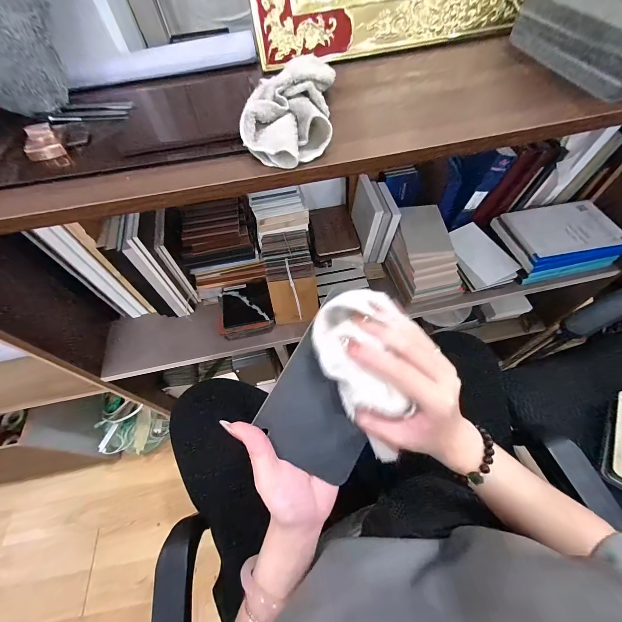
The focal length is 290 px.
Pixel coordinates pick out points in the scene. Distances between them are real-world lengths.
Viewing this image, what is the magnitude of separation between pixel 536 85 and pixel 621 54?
8.2cm

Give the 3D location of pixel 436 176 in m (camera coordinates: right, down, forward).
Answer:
(0.259, -0.278, 0.594)

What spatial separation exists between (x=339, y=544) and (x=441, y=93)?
521 mm

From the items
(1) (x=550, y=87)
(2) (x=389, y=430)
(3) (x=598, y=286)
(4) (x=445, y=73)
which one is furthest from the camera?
(3) (x=598, y=286)

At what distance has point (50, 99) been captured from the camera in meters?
0.35

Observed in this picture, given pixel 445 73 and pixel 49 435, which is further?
pixel 49 435

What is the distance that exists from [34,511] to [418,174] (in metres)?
1.46

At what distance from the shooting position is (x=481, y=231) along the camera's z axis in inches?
25.70

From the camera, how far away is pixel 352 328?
233 mm

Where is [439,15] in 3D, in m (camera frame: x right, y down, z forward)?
(0.180, -0.413, 0.401)

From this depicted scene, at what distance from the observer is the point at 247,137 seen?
0.957ft

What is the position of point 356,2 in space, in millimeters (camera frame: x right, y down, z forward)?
(60, -409, 380)

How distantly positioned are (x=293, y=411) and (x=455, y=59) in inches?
20.06

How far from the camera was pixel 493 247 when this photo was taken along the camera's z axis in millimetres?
635

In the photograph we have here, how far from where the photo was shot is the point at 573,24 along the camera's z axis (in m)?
0.32

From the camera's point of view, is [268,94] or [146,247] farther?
[146,247]

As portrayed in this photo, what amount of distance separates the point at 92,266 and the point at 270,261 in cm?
31.8

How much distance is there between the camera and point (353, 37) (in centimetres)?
40.2

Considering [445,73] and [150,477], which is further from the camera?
[150,477]

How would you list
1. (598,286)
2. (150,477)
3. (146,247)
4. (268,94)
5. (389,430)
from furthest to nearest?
1. (150,477)
2. (598,286)
3. (146,247)
4. (268,94)
5. (389,430)

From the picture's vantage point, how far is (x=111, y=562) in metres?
0.86

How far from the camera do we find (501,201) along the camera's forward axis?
62.4 cm

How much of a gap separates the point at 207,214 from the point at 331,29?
35.6 centimetres
